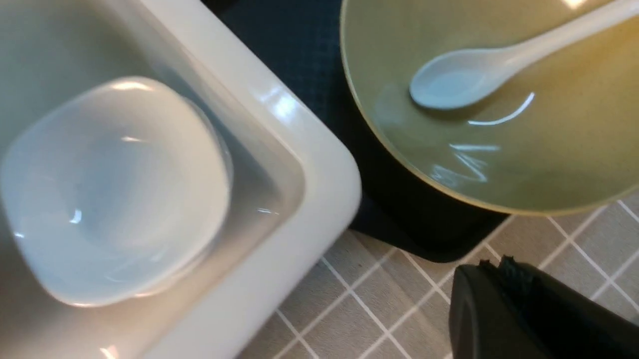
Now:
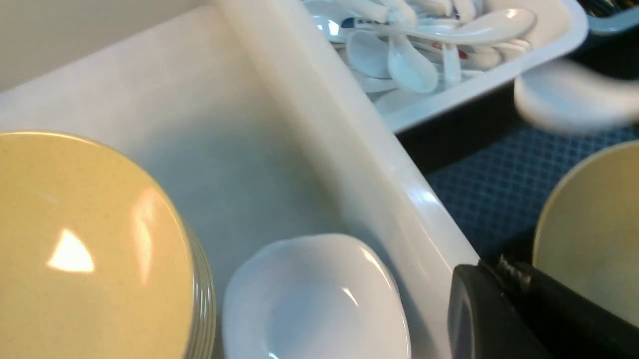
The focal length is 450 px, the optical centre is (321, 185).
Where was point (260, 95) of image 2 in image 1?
out of view
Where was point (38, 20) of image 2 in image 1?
out of view
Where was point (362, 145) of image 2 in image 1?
out of view
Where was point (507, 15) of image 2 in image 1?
out of view
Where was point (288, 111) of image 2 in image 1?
out of view
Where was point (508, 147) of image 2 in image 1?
out of view
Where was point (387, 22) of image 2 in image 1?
out of view
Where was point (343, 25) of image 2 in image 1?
out of view
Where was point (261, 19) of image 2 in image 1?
out of view
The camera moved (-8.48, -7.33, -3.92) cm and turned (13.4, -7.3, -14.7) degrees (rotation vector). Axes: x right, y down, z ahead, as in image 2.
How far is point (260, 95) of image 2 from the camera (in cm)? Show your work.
Same point in image 1: out of view, so can't triangulate
Depth ≈ 45.6 cm
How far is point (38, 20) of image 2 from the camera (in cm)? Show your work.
Same point in image 1: out of view, so can't triangulate
Depth ≈ 44.0 cm
